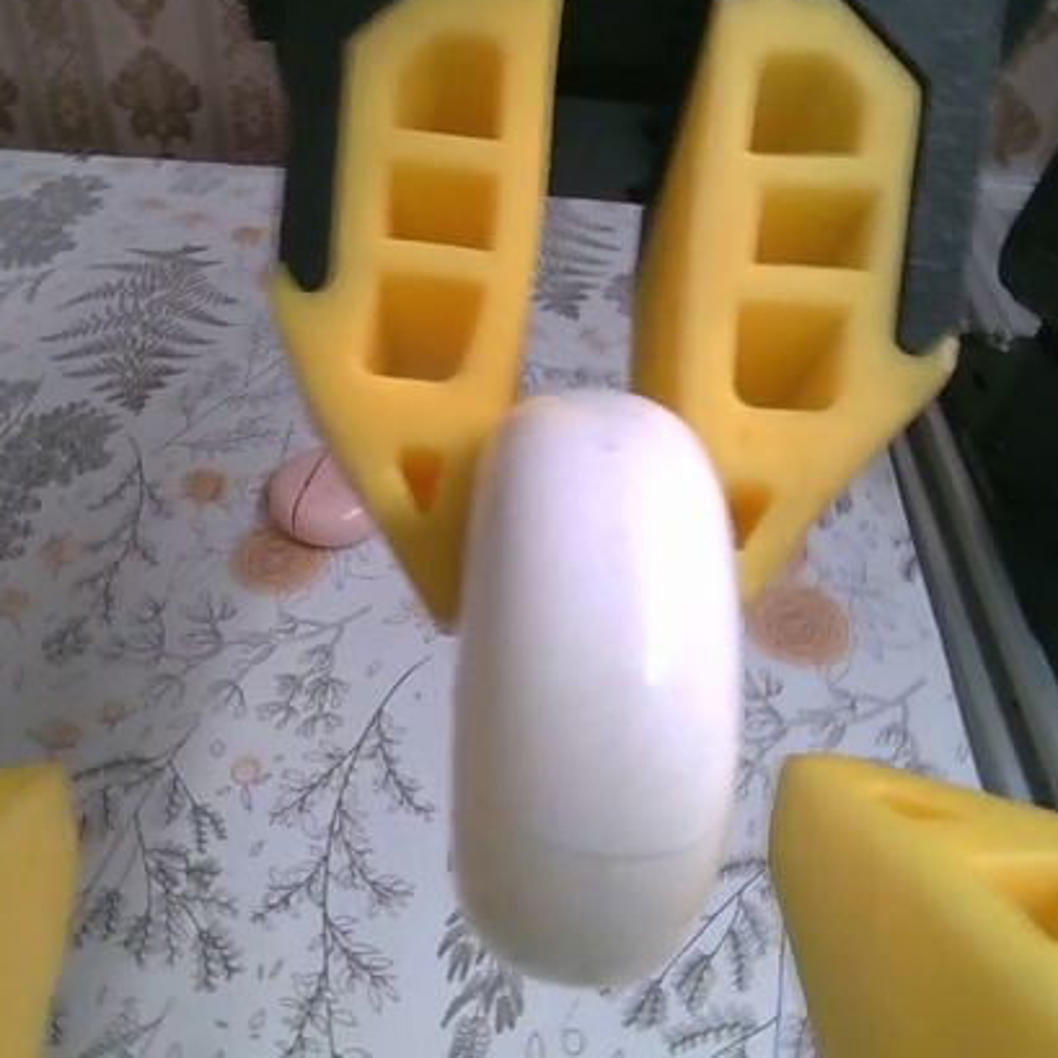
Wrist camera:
**How far should the jaws open to grab the case located at (601, 686), in cm?**
I'd estimate 2cm.

**How far away from the viewer does the case located at (601, 686) sit, in cm?**
That's 7cm.

**What is the longest measurement of the case located at (601, 686), in cm?**
I'd say 5cm.

